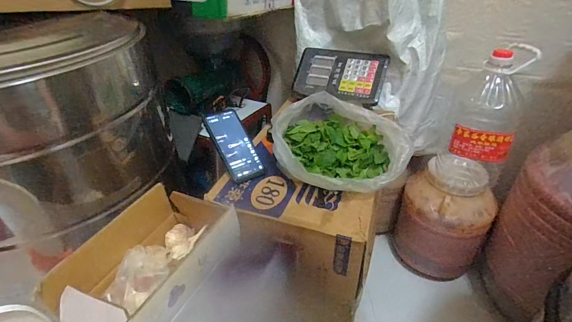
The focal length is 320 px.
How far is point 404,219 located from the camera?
1.031 meters

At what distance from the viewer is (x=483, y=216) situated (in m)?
0.898

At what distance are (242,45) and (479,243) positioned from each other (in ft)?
3.030

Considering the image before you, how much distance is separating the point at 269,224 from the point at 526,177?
2.097 feet

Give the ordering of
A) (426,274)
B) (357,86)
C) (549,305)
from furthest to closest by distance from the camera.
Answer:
1. (426,274)
2. (357,86)
3. (549,305)

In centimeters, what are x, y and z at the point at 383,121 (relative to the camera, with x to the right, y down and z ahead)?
(18.8, -7.6, 62.8)

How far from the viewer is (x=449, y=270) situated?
0.968m

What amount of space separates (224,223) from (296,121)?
11.54 inches

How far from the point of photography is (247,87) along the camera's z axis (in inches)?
42.59

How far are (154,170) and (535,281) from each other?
3.019 feet

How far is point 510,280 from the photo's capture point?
871 mm

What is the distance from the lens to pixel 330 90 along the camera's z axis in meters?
0.853

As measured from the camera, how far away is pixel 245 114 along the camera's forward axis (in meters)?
1.105

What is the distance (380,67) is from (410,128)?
0.192 meters

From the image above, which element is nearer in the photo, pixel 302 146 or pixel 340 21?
pixel 302 146

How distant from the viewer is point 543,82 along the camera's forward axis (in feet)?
2.766

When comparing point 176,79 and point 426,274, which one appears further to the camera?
point 426,274

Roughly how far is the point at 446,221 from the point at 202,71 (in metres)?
0.814

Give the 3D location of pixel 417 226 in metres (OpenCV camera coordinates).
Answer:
(0.395, 0.197, 0.976)

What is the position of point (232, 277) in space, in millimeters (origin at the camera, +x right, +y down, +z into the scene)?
(-100, 219, 609)

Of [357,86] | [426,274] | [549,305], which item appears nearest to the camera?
[549,305]

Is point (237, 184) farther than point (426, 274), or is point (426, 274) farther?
point (426, 274)

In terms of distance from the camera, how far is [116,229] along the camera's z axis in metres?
0.551
